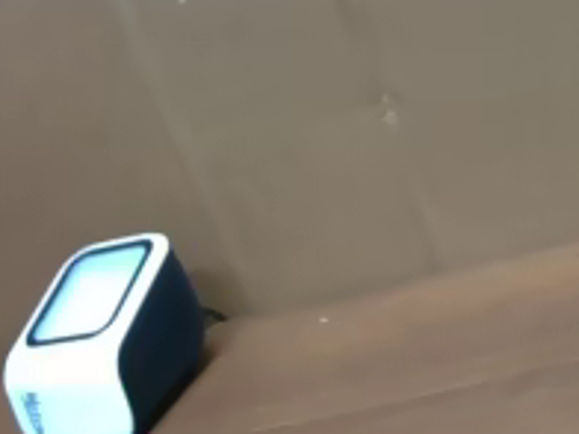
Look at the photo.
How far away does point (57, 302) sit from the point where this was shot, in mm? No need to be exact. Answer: 648 mm.
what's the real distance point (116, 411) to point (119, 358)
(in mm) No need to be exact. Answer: 34 mm.
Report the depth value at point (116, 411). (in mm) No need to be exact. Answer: 588 mm.
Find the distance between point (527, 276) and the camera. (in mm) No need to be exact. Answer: 601 mm.
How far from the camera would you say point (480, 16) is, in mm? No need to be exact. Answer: 586 mm.
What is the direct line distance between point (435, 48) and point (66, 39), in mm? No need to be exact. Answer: 247 mm.
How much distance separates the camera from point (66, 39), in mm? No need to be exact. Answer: 681 mm.
